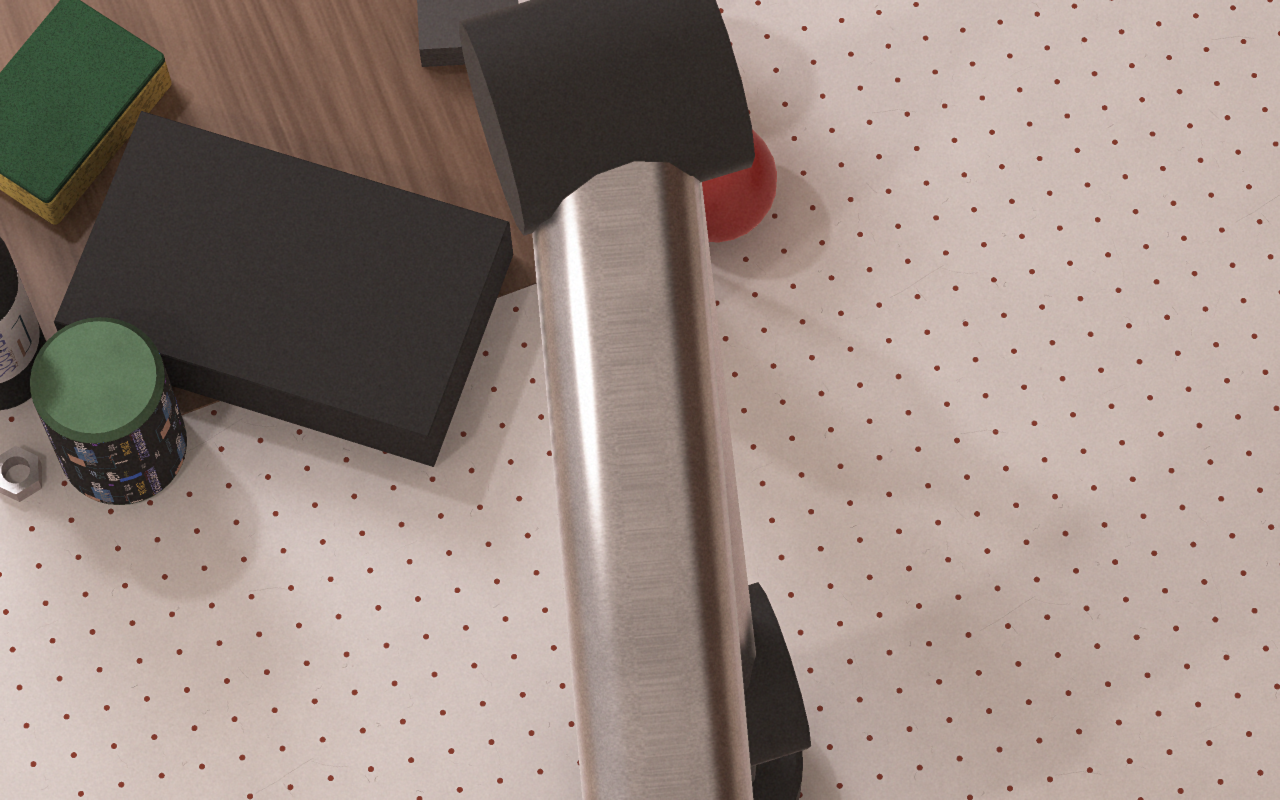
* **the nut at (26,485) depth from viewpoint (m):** 2.30
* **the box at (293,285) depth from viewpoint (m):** 2.30
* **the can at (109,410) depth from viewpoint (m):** 2.21
